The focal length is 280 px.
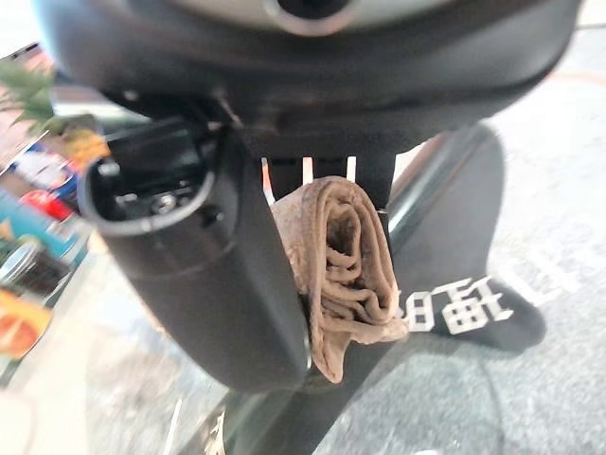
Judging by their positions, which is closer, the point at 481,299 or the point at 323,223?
the point at 323,223

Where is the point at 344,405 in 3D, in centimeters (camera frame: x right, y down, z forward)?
(2.2, 8.8, 14.7)

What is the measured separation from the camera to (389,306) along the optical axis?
4.22 inches

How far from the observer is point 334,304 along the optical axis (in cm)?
9.9

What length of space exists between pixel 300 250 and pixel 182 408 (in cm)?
19.4

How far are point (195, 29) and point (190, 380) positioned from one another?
243mm

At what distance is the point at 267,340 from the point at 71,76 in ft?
0.207

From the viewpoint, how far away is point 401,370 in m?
0.143

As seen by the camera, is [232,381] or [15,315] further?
[15,315]

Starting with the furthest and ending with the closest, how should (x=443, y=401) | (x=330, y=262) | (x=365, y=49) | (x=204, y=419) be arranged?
(x=204, y=419) > (x=443, y=401) > (x=330, y=262) > (x=365, y=49)

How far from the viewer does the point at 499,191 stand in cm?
17.0

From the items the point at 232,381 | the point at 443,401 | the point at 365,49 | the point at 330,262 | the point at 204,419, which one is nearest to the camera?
the point at 365,49

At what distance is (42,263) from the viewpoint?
1.310ft

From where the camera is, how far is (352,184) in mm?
99

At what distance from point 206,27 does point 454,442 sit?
0.157 metres

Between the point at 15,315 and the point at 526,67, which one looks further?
the point at 15,315

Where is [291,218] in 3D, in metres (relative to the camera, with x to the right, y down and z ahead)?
(-0.003, -0.006, 0.097)

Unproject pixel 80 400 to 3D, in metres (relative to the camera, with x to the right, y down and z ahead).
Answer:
(-0.214, 0.160, 0.274)

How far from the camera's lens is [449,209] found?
180 millimetres

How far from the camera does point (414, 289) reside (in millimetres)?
162

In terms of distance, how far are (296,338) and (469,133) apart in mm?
211

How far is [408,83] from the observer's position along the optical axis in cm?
4.5
